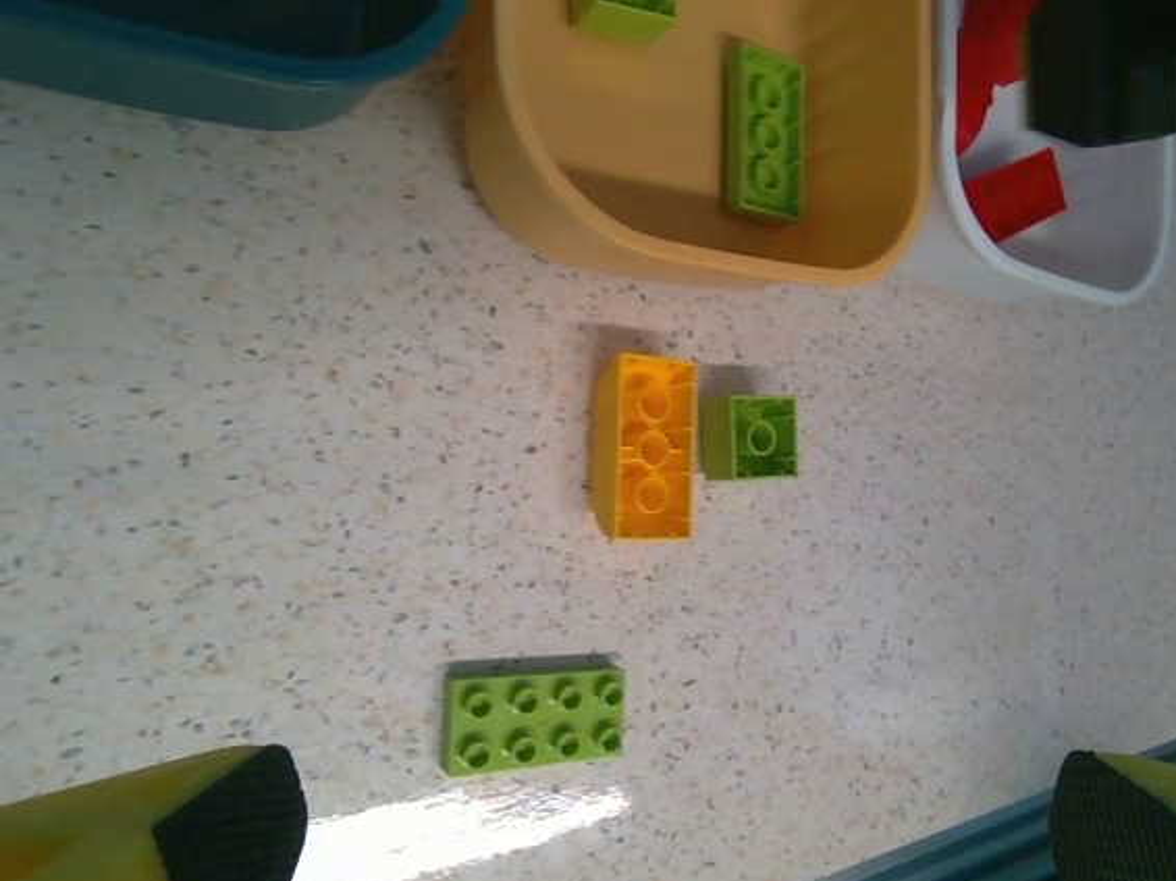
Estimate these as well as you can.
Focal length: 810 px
<question>In relation to the small green brick @ x=763, y=435, is the long green brick @ x=535, y=717 right or left in the image? Answer in JSON.</question>
<answer>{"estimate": "left"}</answer>
<question>Is a finger opening of 5cm wide enough for the long green brick @ x=535, y=717? Answer in JSON.</question>
<answer>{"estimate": true}</answer>
<question>The long green brick @ x=535, y=717 won't move. To reach it, does the orange brick @ x=649, y=443 go up or down in the image? Answer in JSON.</question>
<answer>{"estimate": "down"}</answer>
<question>Direction in the image for moving the small green brick @ x=763, y=435 to the long green brick @ x=535, y=717? Answer up or down. Answer in JSON.</question>
<answer>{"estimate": "down"}</answer>
